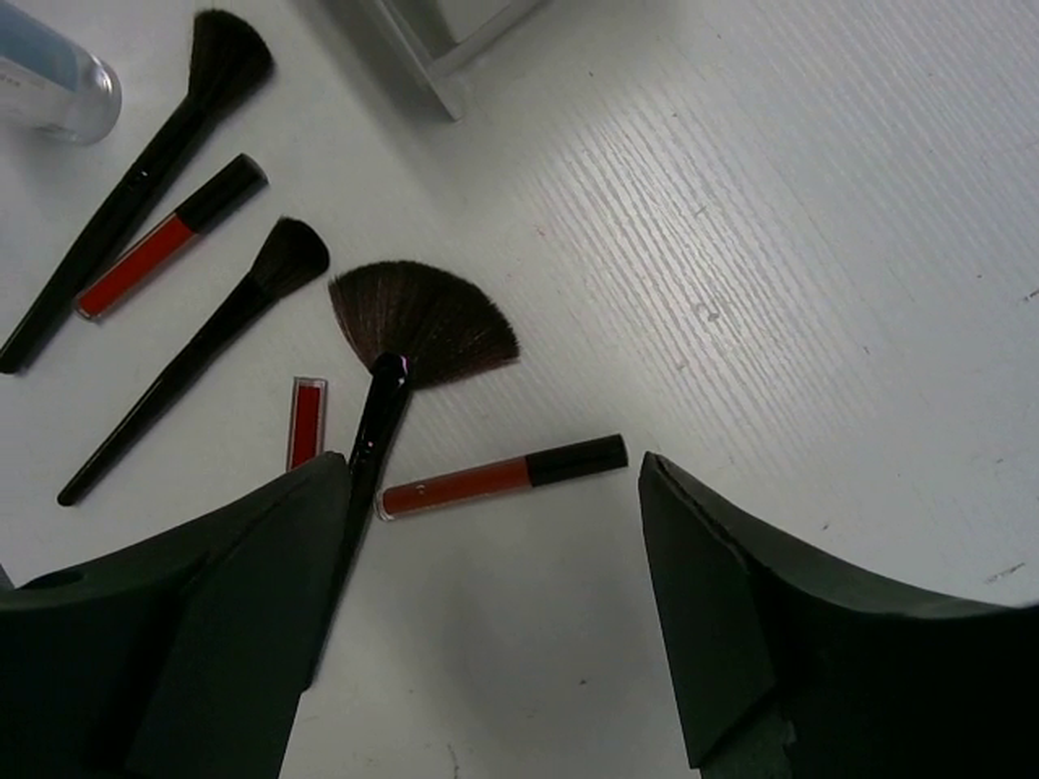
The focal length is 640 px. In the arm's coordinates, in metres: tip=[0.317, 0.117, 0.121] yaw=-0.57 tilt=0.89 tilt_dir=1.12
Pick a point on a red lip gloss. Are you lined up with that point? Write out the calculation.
Red lip gloss: at (224, 193)
Spot straight below the gripper: (542, 438)
Offset right in the image: about -0.134 m
Offset up in the image: about 0.100 m
Image right, in the arm's axes = (cos(yaw), sin(yaw)) = (cos(-0.57), sin(-0.57)) = (0.842, -0.540)
Image up, in the arm's axes = (-sin(yaw), cos(yaw)) = (0.540, 0.842)
Move = offset right * image right + offset up * image up = -0.134 * (0.842, -0.540) + 0.100 * (0.540, 0.842) = (-0.059, 0.157) m
New position = tip + move = (0.317, 0.117) + (-0.059, 0.157) = (0.258, 0.274) m
Distance to move = sqrt((-0.059)^2 + 0.157^2) = 0.168 m
Lined up (within 0.02 m)? 0.168 >= 0.02, so no
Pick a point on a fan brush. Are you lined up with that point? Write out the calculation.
Fan brush: at (424, 328)
Spot straight below the gripper: (542, 438)
Offset right in the image: about -0.047 m
Offset up in the image: about 0.044 m
Image right, in the arm's axes = (cos(yaw), sin(yaw)) = (cos(-0.57), sin(-0.57)) = (0.842, -0.540)
Image up, in the arm's axes = (-sin(yaw), cos(yaw)) = (0.540, 0.842)
Move = offset right * image right + offset up * image up = -0.047 * (0.842, -0.540) + 0.044 * (0.540, 0.842) = (-0.016, 0.062) m
New position = tip + move = (0.317, 0.117) + (-0.016, 0.062) = (0.301, 0.179) m
Distance to move = sqrt((-0.016)^2 + 0.062^2) = 0.064 m
Lined up (within 0.02 m)? 0.064 >= 0.02, so no
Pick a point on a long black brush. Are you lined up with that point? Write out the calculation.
Long black brush: at (294, 255)
Spot straight below the gripper: (542, 438)
Offset right in the image: about -0.103 m
Offset up in the image: about 0.074 m
Image right, in the arm's axes = (cos(yaw), sin(yaw)) = (cos(-0.57), sin(-0.57)) = (0.842, -0.540)
Image up, in the arm's axes = (-sin(yaw), cos(yaw)) = (0.540, 0.842)
Move = offset right * image right + offset up * image up = -0.103 * (0.842, -0.540) + 0.074 * (0.540, 0.842) = (-0.047, 0.118) m
New position = tip + move = (0.317, 0.117) + (-0.047, 0.118) = (0.270, 0.235) m
Distance to move = sqrt((-0.047)^2 + 0.118^2) = 0.127 m
Lined up (within 0.02 m)? 0.127 >= 0.02, so no
